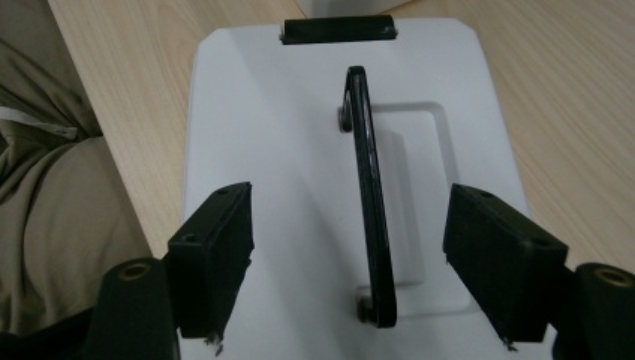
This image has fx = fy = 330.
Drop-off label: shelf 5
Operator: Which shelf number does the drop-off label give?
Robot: The drop-off label gives shelf 5.
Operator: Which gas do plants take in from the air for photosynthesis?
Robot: Carbon dioxide
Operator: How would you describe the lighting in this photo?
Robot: Rather dim
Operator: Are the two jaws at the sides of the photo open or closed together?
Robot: Open
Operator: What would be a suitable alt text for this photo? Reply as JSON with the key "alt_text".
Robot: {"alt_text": "A white lid with a black handle on a wooden surface, seen between two black gripper jaws"}
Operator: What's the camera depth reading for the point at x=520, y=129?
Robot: 21.3 cm.
